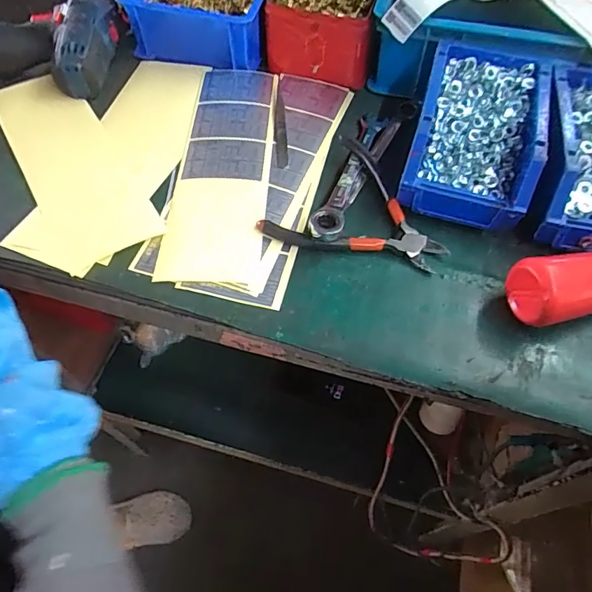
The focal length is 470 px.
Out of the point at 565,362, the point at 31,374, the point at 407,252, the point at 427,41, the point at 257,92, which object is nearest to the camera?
the point at 31,374

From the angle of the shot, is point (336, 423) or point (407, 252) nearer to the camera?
point (407, 252)

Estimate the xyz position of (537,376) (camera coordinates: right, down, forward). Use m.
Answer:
(0.172, 0.058, 0.334)

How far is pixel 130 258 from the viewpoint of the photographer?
0.386m

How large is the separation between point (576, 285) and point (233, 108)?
1.158 ft

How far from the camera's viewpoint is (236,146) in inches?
17.80

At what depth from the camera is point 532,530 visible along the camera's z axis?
711mm

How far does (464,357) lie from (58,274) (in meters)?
0.322

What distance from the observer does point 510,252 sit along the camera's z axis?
1.301 ft

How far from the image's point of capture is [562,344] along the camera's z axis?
0.353 meters

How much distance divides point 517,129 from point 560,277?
0.478 ft

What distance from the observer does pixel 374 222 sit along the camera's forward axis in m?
0.409

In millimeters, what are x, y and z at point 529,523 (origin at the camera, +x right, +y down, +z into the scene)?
(356, 347, 713)

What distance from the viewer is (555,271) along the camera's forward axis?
327mm

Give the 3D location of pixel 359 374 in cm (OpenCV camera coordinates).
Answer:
(4.9, 6.1, 36.1)

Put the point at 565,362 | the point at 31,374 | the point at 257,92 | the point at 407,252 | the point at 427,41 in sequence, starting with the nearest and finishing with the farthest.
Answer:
the point at 31,374 → the point at 565,362 → the point at 407,252 → the point at 427,41 → the point at 257,92

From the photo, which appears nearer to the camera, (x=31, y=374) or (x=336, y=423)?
(x=31, y=374)

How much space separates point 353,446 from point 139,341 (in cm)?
40.5

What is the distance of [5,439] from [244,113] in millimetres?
359

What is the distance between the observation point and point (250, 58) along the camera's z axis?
1.692 ft

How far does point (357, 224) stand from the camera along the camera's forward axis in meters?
0.409

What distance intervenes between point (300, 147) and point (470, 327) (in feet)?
0.775

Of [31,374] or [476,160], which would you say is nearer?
[31,374]
